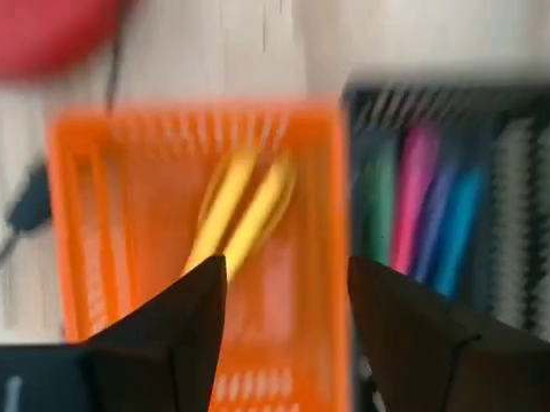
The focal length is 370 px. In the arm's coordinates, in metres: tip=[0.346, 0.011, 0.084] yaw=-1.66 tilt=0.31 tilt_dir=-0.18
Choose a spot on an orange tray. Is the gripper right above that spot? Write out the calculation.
Orange tray: pixel (196, 229)
Where the gripper would land: (271, 237)
Gap right in the picture ≈ -0.040 m
Gap up in the picture ≈ 0.004 m
Picture right, in the arm's axes = (cos(yaw), sin(yaw)) = (cos(-1.66), sin(-1.66)) = (-0.089, -0.996)
Picture up, in the arm's axes = (-sin(yaw), cos(yaw)) = (0.996, -0.089)
Move = gap right × picture right + gap up × picture up = -0.040 × (-0.089, -0.996) + 0.004 × (0.996, -0.089) = (0.008, 0.039) m
Goal = tip + move = (0.346, 0.011) + (0.008, 0.039) = (0.354, 0.050) m
Length of the move = √(0.008² + 0.039²) = 0.040 m
Lined up (within 0.02 m)? 0.040 ≥ 0.02, so no
